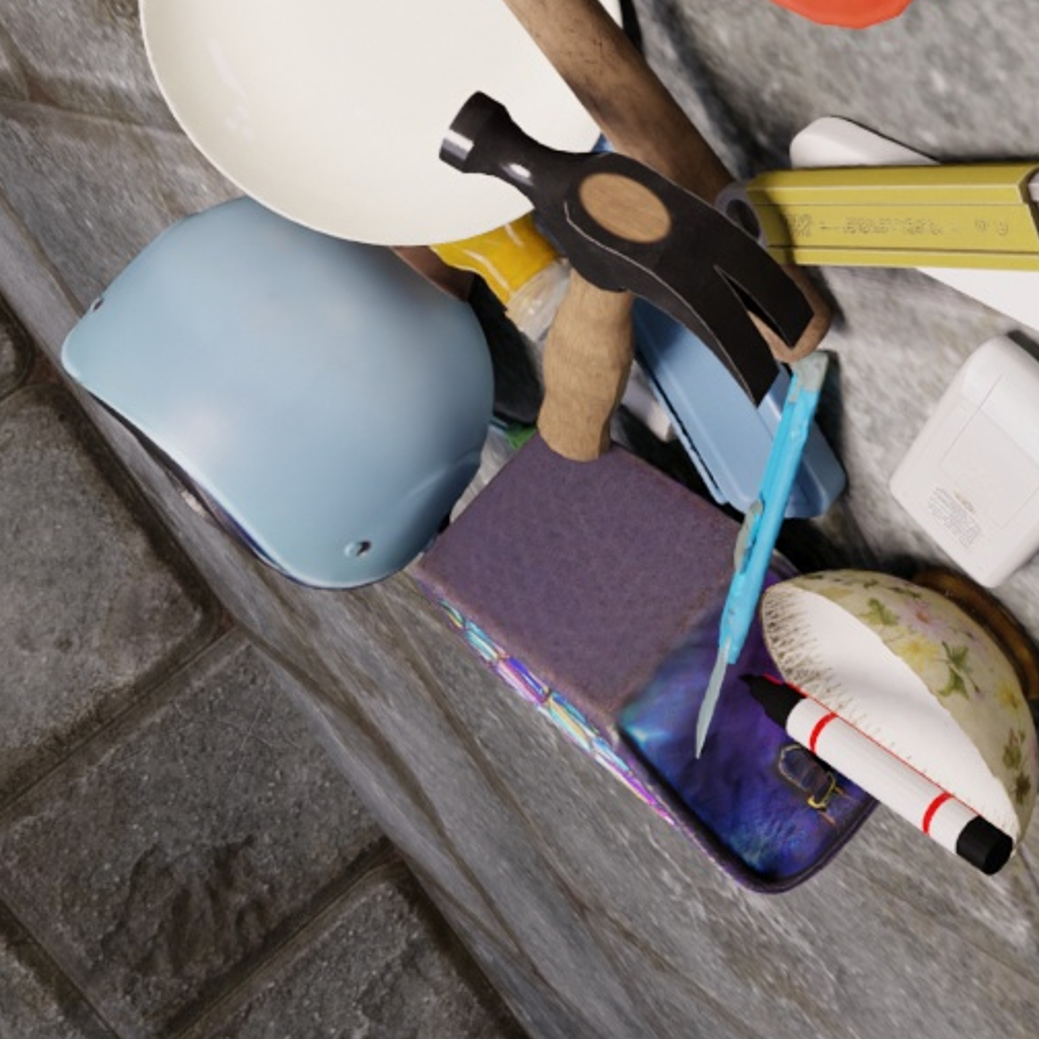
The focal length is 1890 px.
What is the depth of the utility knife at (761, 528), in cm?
79.0
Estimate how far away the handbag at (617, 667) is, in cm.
95.0
